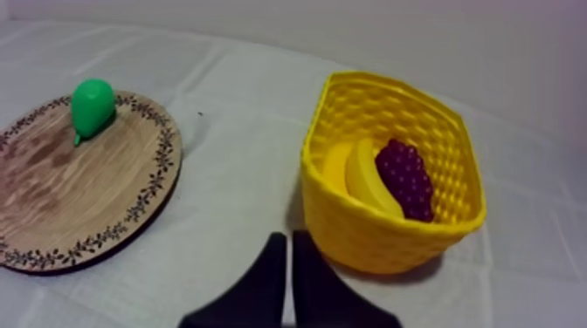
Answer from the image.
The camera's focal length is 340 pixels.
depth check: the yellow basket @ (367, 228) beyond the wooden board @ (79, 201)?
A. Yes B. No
B
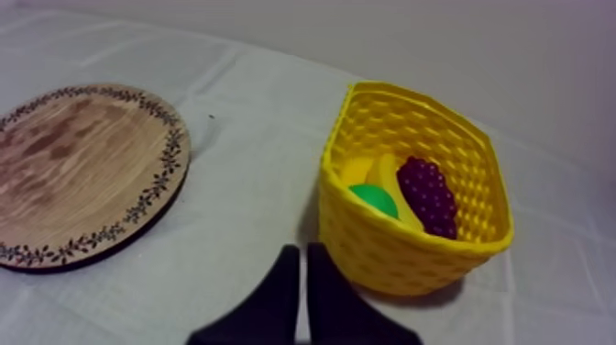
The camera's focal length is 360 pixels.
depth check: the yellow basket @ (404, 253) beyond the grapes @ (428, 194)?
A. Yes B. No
B
